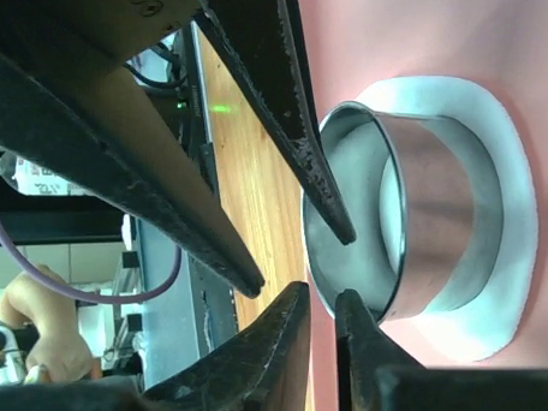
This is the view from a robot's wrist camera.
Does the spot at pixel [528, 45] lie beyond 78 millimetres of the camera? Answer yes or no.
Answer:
Yes
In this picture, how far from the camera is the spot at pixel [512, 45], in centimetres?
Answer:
14.2 centimetres
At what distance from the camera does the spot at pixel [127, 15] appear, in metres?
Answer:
0.136 metres
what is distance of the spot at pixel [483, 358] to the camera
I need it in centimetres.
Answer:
15.0 centimetres
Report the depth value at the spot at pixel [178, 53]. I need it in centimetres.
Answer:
53.5 centimetres
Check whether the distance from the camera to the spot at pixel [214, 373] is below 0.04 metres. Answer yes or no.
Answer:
No
